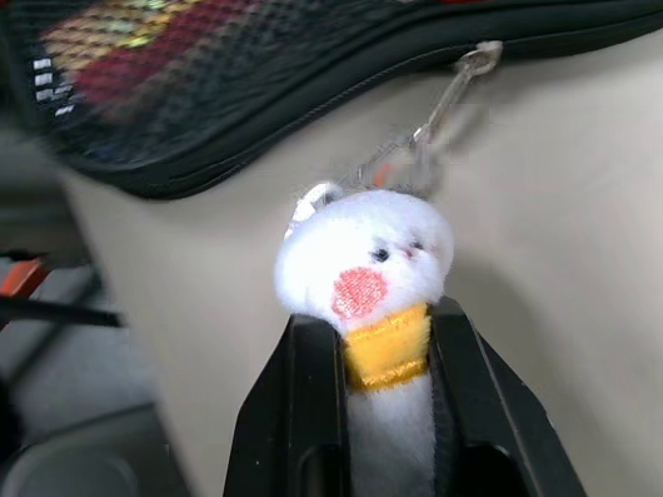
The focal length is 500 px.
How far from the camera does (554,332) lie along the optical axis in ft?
0.383

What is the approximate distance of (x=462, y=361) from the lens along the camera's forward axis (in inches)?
2.70

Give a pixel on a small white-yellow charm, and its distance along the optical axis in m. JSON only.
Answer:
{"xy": [367, 264], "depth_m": 0.080}

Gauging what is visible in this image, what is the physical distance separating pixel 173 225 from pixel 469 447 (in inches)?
4.48

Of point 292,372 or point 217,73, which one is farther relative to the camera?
point 217,73

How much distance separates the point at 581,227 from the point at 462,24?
5.9 centimetres

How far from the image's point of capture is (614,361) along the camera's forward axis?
0.371 feet

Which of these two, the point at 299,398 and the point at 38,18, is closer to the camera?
the point at 299,398

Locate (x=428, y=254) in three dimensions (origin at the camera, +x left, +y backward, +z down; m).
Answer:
(-0.016, -0.084, 0.001)

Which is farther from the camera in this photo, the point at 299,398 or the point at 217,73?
the point at 217,73

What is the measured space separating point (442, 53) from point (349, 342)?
0.087 m

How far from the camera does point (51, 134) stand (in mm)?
136

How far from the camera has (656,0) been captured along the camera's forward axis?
130mm

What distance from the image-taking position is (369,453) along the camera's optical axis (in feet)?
0.234

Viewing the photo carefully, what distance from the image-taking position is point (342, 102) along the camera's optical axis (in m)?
0.134

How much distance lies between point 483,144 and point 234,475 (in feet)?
0.349

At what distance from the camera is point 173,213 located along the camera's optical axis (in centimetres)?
14.9

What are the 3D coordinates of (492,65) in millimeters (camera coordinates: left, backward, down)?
(-43, -133, -48)
